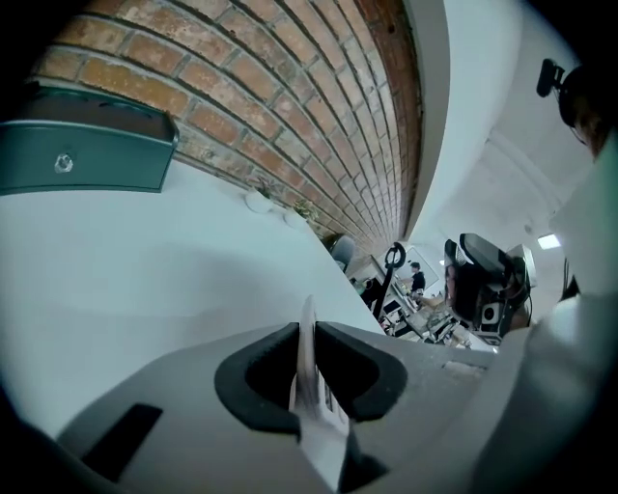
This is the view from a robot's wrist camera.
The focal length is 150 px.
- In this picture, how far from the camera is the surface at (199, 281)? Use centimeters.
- 12.6 cm from the camera.
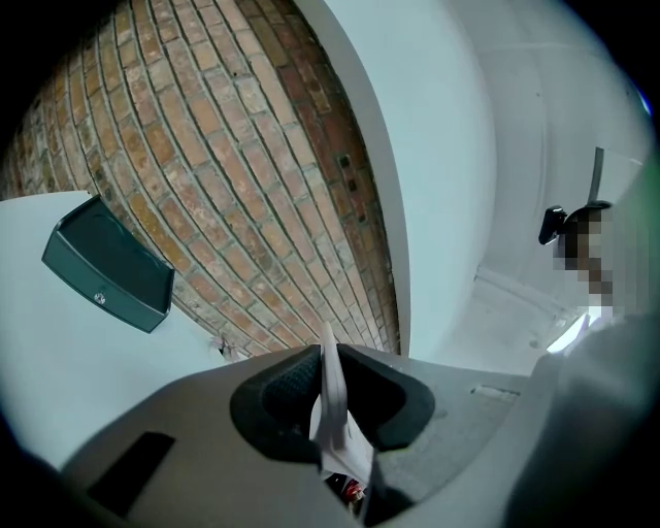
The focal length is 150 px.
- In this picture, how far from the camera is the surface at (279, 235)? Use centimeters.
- 41.7 cm from the camera.
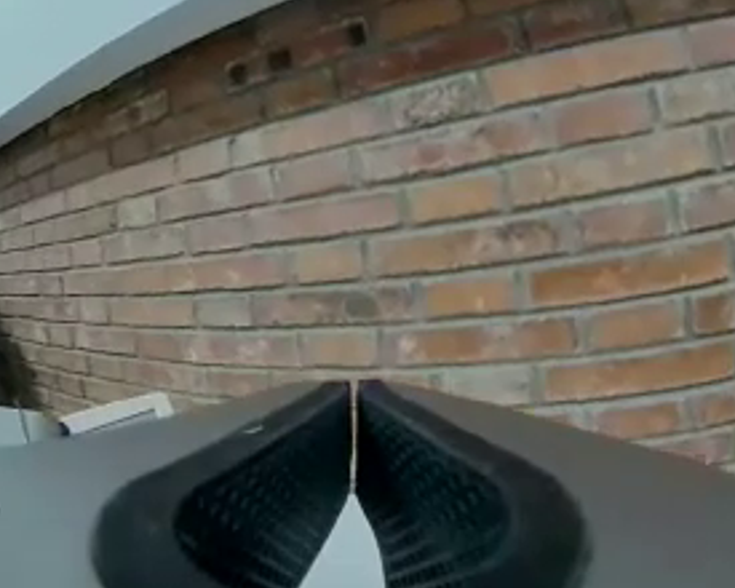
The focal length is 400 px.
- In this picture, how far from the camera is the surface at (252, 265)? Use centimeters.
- 58.3 cm from the camera.
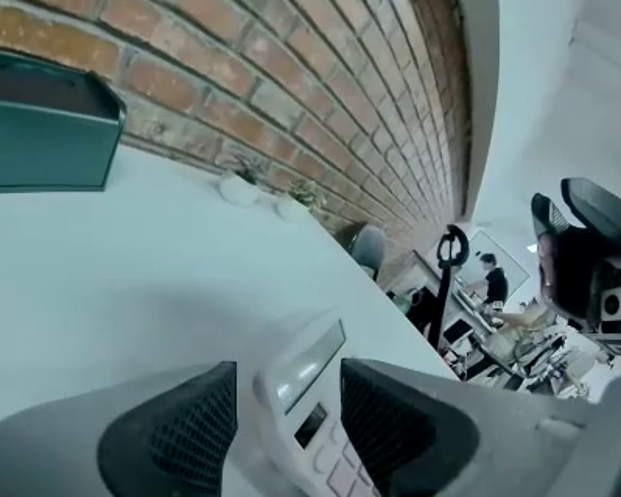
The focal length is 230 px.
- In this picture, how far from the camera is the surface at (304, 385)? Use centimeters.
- 12.6 cm from the camera.
